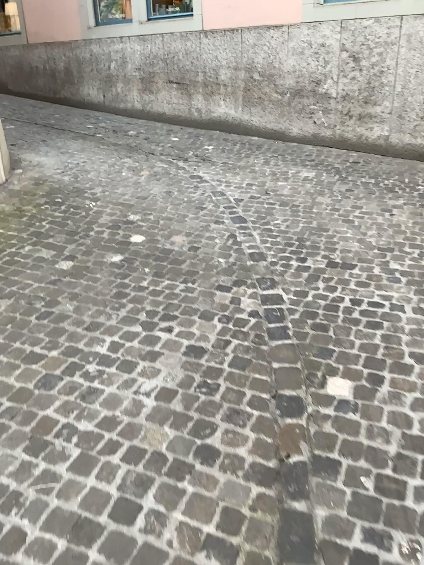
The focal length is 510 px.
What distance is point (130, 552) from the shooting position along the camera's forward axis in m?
1.47

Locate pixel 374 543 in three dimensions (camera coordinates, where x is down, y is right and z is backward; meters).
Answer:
(0.76, 0.47, -1.48)

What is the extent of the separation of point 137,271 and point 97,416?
1.24 meters

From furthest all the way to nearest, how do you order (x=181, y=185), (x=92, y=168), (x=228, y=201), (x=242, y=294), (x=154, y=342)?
1. (x=92, y=168)
2. (x=181, y=185)
3. (x=228, y=201)
4. (x=242, y=294)
5. (x=154, y=342)

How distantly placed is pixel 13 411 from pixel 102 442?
419 mm

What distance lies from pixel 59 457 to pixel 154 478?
36 cm

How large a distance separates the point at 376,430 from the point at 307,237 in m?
1.82

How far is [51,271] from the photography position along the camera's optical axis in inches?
121

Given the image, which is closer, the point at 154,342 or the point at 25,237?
the point at 154,342

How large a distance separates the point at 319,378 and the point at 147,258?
1.48 m

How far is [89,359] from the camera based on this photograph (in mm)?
2294

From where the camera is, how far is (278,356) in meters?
2.29

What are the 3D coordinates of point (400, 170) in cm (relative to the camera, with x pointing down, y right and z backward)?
(-107, 180, -484)

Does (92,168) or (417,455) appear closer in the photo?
(417,455)

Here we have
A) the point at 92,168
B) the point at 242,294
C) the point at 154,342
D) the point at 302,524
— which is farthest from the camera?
the point at 92,168

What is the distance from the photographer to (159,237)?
3.50 meters

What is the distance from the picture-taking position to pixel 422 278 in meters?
2.87

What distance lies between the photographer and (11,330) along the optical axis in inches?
99.3

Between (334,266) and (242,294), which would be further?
(334,266)

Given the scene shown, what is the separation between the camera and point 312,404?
200cm

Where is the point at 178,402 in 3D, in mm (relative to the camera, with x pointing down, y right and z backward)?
(481, -134, -2039)

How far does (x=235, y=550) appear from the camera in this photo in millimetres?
1476

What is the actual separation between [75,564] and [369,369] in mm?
1354
